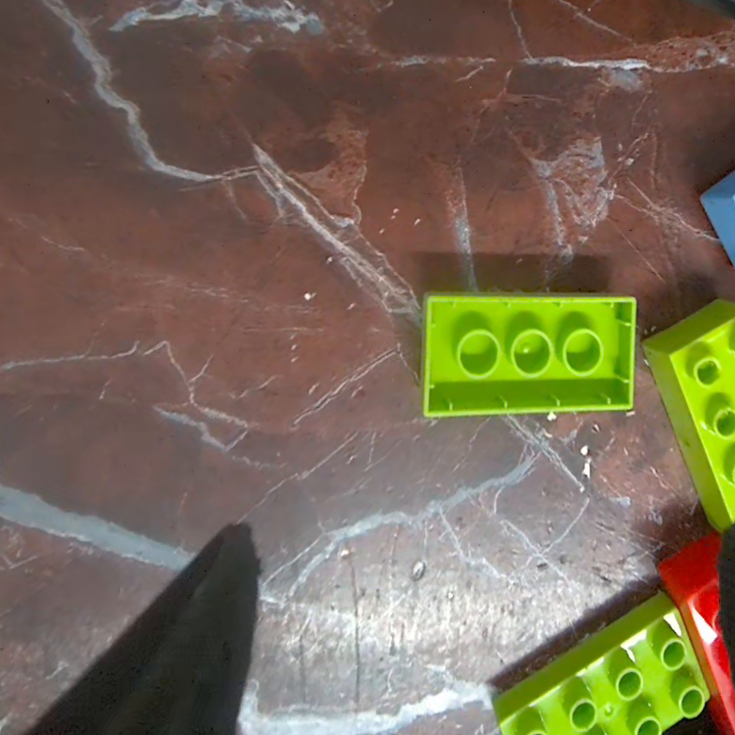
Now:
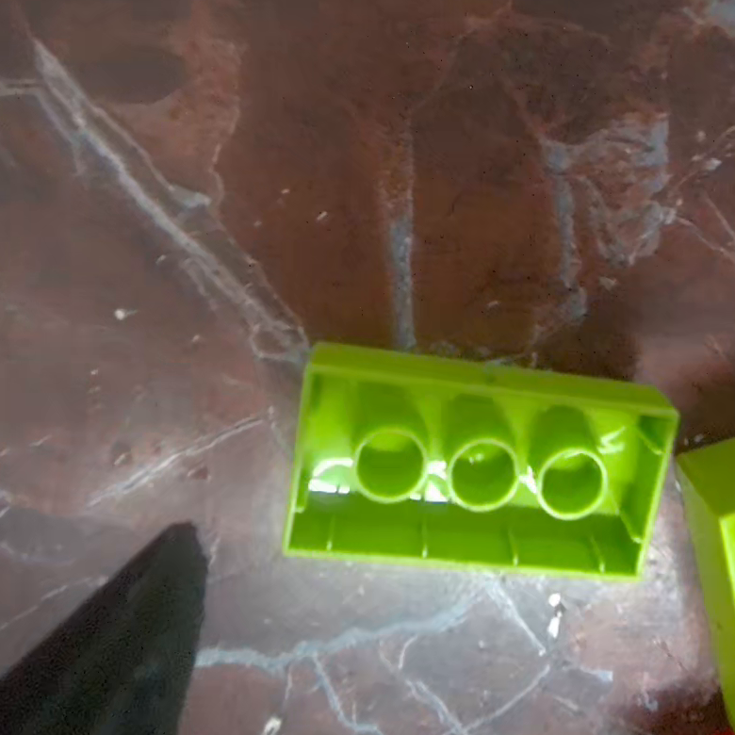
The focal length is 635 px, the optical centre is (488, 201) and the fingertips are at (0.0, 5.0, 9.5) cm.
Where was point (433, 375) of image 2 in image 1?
[496, 298]
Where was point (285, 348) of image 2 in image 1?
[403, 304]
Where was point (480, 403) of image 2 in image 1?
[523, 315]
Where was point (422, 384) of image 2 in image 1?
[490, 304]
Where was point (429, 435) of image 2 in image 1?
[497, 335]
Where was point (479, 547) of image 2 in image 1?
[535, 401]
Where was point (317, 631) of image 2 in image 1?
[440, 492]
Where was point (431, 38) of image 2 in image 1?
[465, 113]
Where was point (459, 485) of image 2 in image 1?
[519, 363]
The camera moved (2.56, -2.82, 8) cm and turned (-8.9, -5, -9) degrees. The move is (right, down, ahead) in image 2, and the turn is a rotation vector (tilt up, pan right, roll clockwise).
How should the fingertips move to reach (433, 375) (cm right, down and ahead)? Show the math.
In image 1: (496, 298)
Lens distortion: small
With the camera's turn undone = (496, 298) rotated by (8.9, 5, 9) degrees = (544, 204)
Shift in y = 204 - 375 = -171 px
Pixels from centre = 204 - 201 = 3 px
Depth = (focal length * move down - pixels from centre * move ahead) / shift = (635 * (-2.82) - 3 * 8) / (-171) = (-1790.7 - 24) / (-171) = -1814.7 / (-171) = 10.6 cm
Right of the camera ≈ -0.9 cm
Down from the camera ≈ 2.7 cm
Offset = (right, down, depth) - fingertips = (-0.9, 2.7, 10.6) - (0.0, 5.0, 9.5) = (-0.9, -2.3, 1.1) cm
Between the fingers? no
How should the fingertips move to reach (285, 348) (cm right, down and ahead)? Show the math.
In image 1: (403, 304)
Lens distortion: small
With the camera's turn undone = (403, 304) rotated by (8.9, 5, 9) degrees = (452, 194)
Shift in x = 452 - 285 = 167 px
Pixels from centre = 452 - 488 = -36 px
Depth = (focal length * move right - pixels from centre * move ahead) / shift = (635 * 2.56 - (-36) * 8) / 167 = (1625.6 - (-288)) / 167 = 1913.6 / 167 = 11.5 cm
Right of the camera ≈ -3.7 cm
Down from the camera ≈ 2.5 cm
Offset = (right, down, depth) - fingertips = (-3.7, 2.5, 11.5) - (0.0, 5.0, 9.5) = (-3.7, -2.5, 2.0) cm
Between the fingers? no
